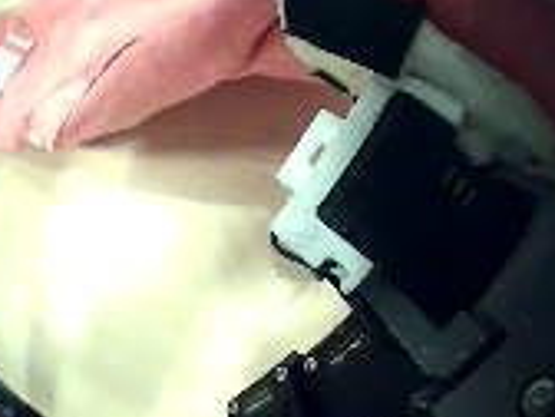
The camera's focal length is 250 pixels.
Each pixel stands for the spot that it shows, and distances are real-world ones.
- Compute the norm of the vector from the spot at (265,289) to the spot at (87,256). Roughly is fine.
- Approx. 173 mm.
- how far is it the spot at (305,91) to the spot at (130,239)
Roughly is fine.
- Approx. 201 mm.
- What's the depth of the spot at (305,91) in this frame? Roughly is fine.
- Approx. 207 mm.
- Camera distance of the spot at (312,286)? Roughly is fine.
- Approx. 202 mm.
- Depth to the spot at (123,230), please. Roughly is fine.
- Approx. 192 mm.
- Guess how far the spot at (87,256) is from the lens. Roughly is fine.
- Approx. 189 mm.
